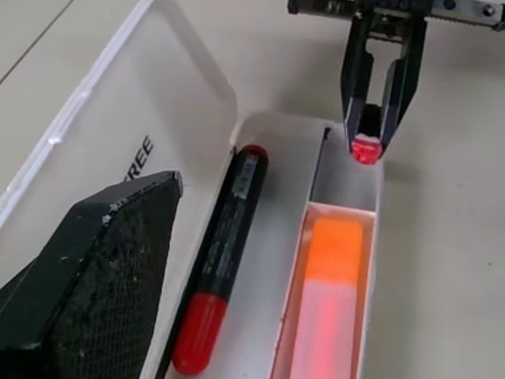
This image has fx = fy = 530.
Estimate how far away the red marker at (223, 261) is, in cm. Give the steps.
Actual size: about 1.9 cm
Edges: (199, 254), (237, 265)
Apparent size = sqrt((237 - 199)^2 + (265 - 254)^2) = 40 px
Depth = focal length * actual size / apparent size = 530 * 1.9 / 40 = 25.2 cm
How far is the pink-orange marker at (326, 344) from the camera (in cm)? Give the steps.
Actual size: about 2.6 cm
Edges: (294, 341), (353, 347)
Apparent size = sqrt((353 - 294)^2 + (347 - 341)^2) = 59 px
Depth = focal length * actual size / apparent size = 530 * 2.6 / 59 = 23.4 cm
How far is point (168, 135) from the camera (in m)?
0.26
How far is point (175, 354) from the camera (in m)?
0.22
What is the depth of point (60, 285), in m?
0.06
